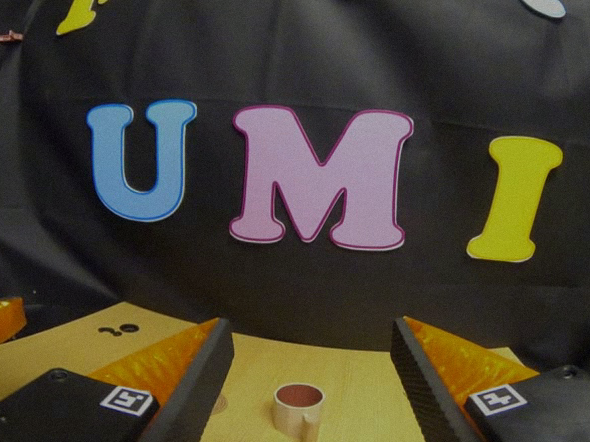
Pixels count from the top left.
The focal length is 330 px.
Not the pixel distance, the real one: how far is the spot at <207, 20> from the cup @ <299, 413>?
885 mm
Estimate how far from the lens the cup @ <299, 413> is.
385 mm
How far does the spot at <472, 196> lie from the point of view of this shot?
583 mm
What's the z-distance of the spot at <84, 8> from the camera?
612 mm
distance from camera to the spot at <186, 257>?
750 mm
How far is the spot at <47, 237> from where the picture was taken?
814 mm
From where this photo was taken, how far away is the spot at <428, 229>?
615 mm
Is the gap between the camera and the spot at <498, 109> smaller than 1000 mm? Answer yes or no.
yes
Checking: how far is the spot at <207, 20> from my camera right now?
596 mm
